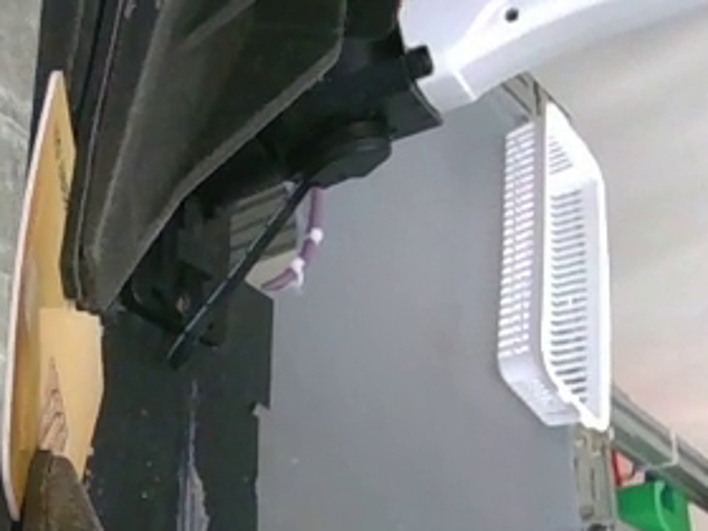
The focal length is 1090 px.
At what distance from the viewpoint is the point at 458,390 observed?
778 millimetres

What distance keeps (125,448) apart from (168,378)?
50 millimetres

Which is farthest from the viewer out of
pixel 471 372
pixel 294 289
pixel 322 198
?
pixel 471 372

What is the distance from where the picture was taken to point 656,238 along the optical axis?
187.4 centimetres

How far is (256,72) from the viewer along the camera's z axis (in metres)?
0.187

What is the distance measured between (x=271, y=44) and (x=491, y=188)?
0.747m

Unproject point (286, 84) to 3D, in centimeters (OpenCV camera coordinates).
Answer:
(-1.2, -3.0, 19.0)

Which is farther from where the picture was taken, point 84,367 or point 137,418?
point 137,418

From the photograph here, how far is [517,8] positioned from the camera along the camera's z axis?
0.474 m

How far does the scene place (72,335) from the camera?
14.8cm

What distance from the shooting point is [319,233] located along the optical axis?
0.664 m

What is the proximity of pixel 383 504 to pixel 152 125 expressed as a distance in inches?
20.75

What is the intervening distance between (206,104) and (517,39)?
0.316 metres

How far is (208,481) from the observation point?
0.524 m

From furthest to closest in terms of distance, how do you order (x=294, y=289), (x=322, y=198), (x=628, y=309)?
(x=628, y=309), (x=322, y=198), (x=294, y=289)

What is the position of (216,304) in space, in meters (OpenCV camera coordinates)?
(-0.069, 0.019, 0.549)

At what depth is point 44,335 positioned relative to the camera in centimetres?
14.0

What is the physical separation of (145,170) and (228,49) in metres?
0.035

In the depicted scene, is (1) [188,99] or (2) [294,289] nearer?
(1) [188,99]

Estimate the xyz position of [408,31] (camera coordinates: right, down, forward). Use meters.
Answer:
(0.020, -0.097, 0.483)

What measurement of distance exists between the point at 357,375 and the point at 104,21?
0.536 m

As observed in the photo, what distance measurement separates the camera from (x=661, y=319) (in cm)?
213.6

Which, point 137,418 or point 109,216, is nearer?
point 109,216
